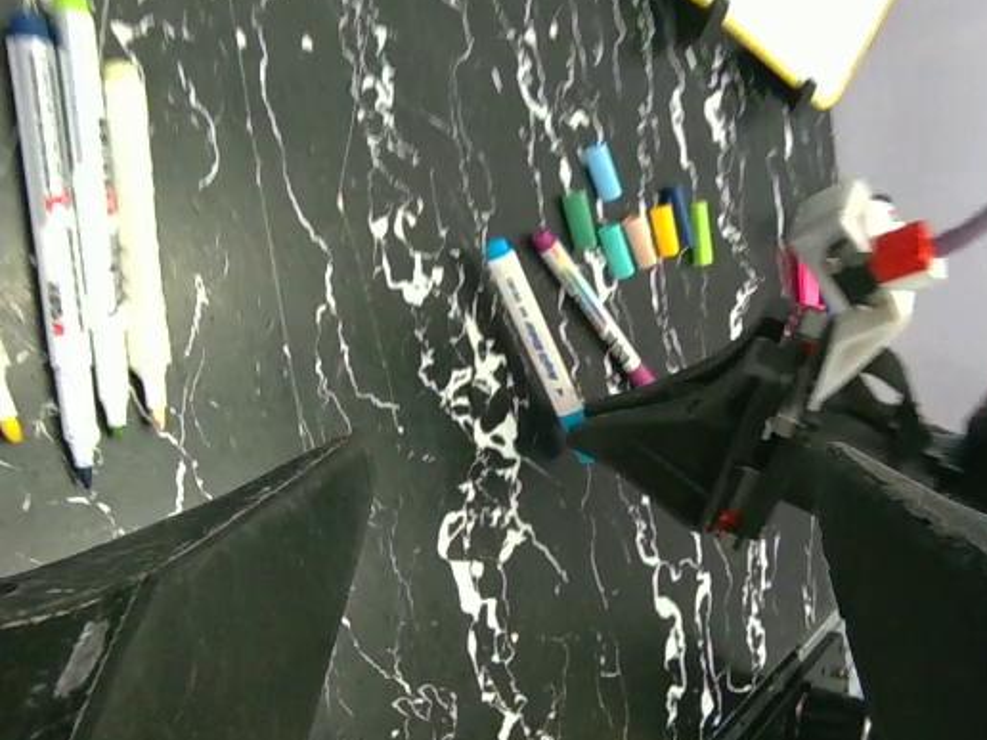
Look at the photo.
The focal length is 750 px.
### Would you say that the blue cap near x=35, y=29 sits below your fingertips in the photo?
no

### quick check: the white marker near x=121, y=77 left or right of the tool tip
left

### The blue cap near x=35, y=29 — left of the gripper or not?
yes

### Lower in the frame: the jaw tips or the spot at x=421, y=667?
the spot at x=421, y=667

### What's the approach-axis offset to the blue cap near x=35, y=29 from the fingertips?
12.4 centimeters

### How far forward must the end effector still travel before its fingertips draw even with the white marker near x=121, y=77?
12.8 centimeters

